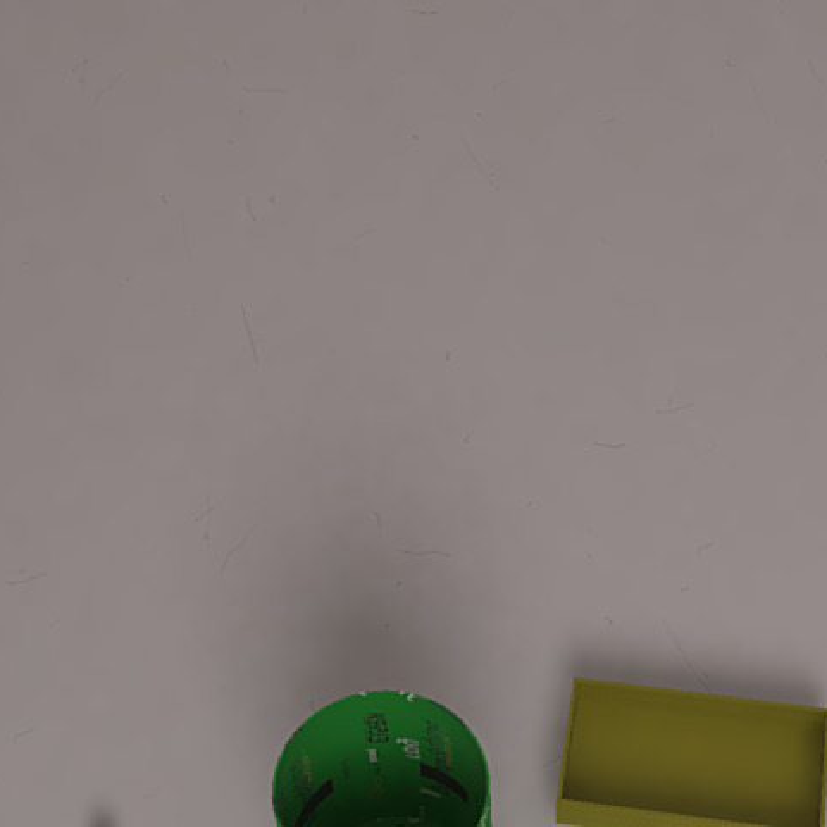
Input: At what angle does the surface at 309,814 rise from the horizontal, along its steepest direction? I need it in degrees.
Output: 89 deg
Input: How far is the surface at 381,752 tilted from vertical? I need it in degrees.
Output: 1 deg
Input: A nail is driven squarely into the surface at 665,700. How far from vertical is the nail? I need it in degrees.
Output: 88 deg
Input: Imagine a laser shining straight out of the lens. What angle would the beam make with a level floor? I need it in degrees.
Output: 53 deg
